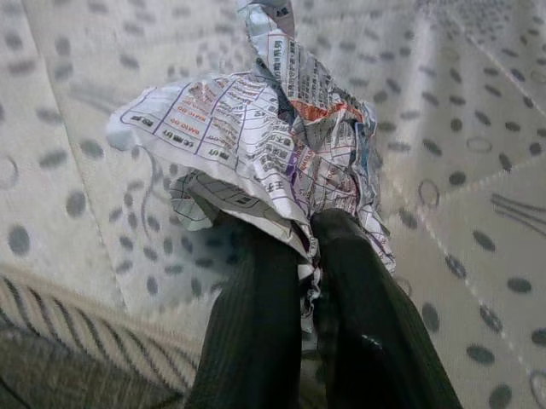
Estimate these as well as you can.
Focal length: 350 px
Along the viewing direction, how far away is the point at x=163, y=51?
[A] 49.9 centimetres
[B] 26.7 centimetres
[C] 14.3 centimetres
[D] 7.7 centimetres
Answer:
C
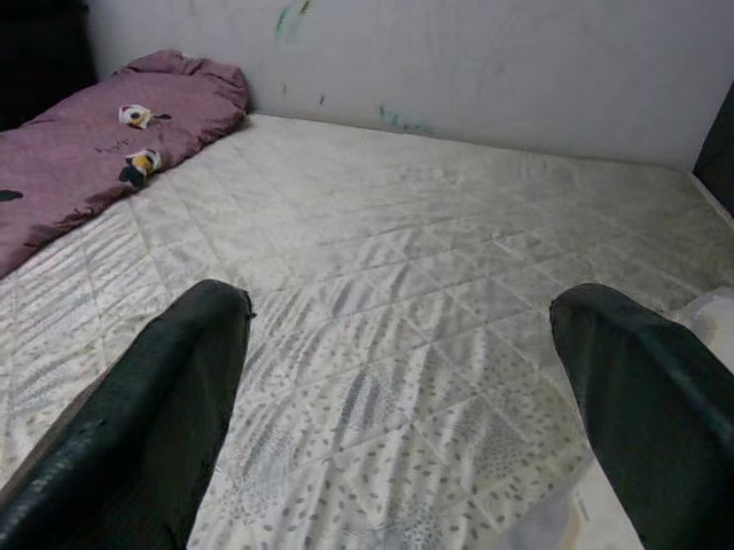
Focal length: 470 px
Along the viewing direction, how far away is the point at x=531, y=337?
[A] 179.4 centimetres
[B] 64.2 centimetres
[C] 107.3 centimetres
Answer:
B
